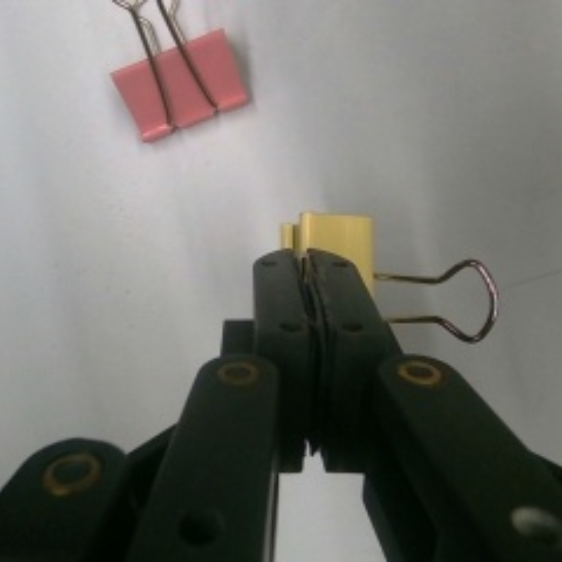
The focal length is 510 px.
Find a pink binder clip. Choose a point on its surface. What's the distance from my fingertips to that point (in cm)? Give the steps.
Where the fingertips would meet: pixel (298, 320), depth ≈ 11.2 cm
Pink binder clip: pixel (181, 85), depth ≈ 17.7 cm
Ahead = object depth - fingertip depth = 17.7 - 11.2 = 6.5 cm
Right of the fingertips ≈ -3.6 cm
Down from the fingertips ≈ -7.7 cm
Total distance = sqrt(ahead^2 + right^2 + down^2) = sqrt(6.5^2 + (-3.6)^2 + (-7.7)^2) = 10.7 cm
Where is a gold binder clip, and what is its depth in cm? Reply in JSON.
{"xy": [331, 232], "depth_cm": 14.1}
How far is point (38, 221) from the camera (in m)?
0.20
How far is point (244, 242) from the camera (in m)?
0.19
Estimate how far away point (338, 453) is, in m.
0.09
